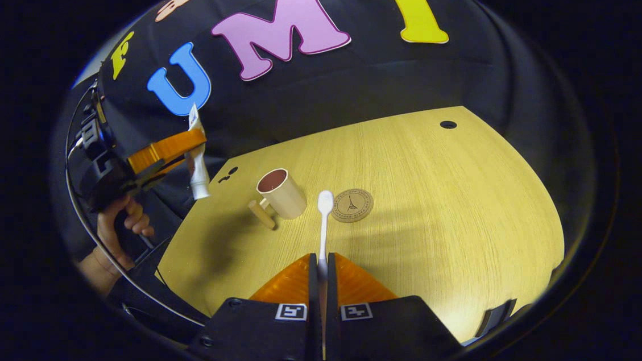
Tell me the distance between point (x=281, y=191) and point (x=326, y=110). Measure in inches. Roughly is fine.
15 inches
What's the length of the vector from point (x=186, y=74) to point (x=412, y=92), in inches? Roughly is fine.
31 inches
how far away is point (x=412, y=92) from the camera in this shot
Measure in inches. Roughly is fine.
20 inches
